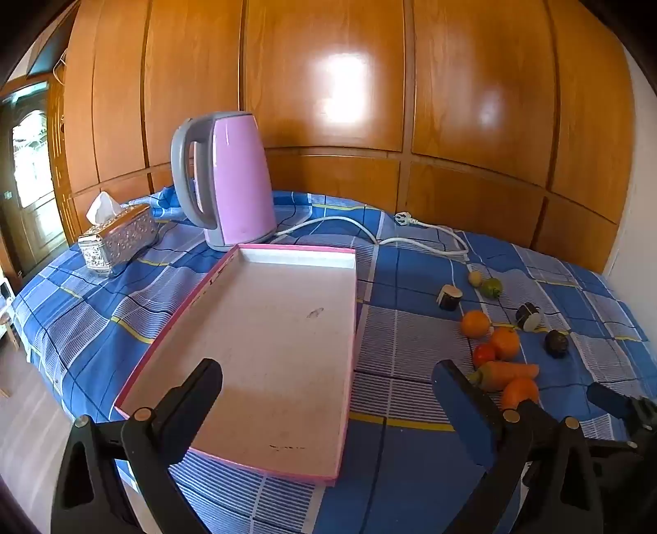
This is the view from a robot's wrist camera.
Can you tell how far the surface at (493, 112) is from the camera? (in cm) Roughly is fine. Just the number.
36

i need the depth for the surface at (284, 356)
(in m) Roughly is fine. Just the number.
0.23

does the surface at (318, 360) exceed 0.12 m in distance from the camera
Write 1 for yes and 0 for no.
1

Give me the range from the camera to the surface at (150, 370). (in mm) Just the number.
187

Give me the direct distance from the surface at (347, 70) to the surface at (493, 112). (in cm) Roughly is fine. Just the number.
33

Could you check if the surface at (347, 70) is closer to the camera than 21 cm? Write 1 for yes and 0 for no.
0

